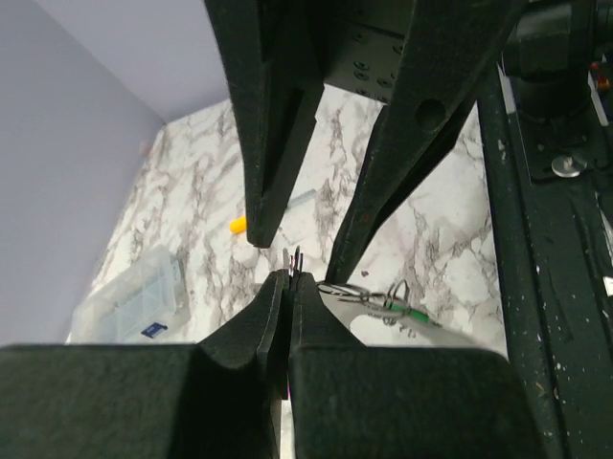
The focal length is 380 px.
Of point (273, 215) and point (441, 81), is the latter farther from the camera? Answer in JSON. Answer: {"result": false}
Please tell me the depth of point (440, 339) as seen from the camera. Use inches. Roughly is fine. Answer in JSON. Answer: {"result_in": 14}
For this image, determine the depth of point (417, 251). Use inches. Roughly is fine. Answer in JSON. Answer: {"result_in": 16}
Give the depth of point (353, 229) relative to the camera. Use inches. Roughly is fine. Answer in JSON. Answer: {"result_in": 5}
